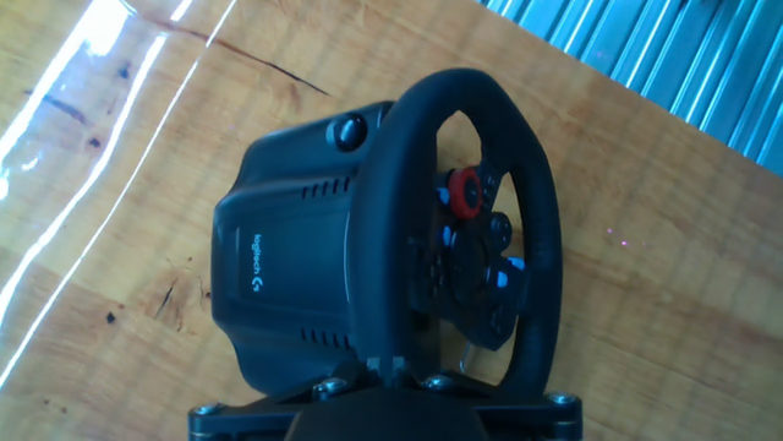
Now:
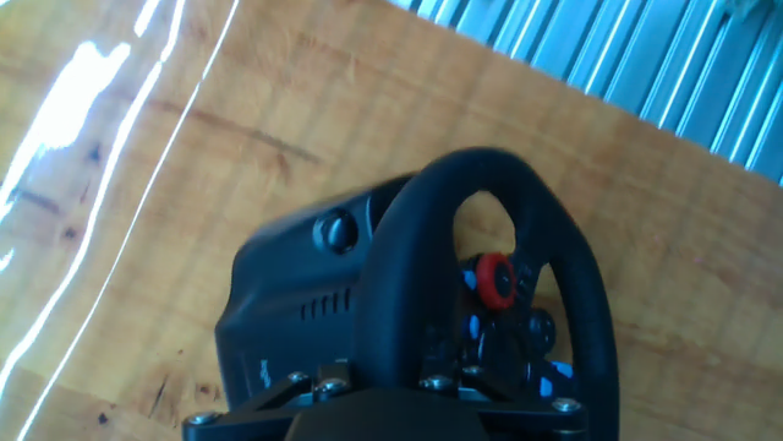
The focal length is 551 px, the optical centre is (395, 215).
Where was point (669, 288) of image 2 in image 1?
[630, 230]
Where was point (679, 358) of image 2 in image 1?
[637, 292]
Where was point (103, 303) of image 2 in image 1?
[120, 207]
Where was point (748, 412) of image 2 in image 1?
[696, 345]
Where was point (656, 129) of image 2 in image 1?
[624, 88]
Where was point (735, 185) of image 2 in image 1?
[690, 144]
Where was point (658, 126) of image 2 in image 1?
[626, 86]
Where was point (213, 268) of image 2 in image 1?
[225, 184]
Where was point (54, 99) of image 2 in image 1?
[89, 19]
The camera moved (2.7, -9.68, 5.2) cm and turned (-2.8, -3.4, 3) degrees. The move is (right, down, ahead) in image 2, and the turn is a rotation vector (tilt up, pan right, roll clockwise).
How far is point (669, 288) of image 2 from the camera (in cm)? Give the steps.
Same point in image 1: (630, 230)
Lens distortion: small
With the camera's turn undone = (630, 230) rotated by (2.8, 3.4, -3) degrees = (670, 190)
Parallax in y = 190 - 288 = -98 px
Pixels from centre = 190 - 215 = -25 px
Depth = (focal length × move down - pixels from centre × move ahead) / parallax = (551 × (-9.68) - (-25) × 5.2) / (-98) = (-5333.68 - (-130)) / (-98) = -5203.68 / (-98) = 53.1 cm
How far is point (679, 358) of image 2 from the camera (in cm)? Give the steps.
Same point in image 1: (637, 292)
Lens distortion: small
With the camera's turn undone = (637, 292) rotated by (2.8, 3.4, -3) degrees = (679, 253)
Parallax in y = 253 - 358 = -105 px
Pixels from centre = 253 - 215 = 38 px
Depth = (focal length × move down - pixels from centre × move ahead) / parallax = (551 × (-9.68) - 38 × 5.2) / (-105) = (-5333.68 - 197.6) / (-105) = -5531.28 / (-105) = 52.7 cm
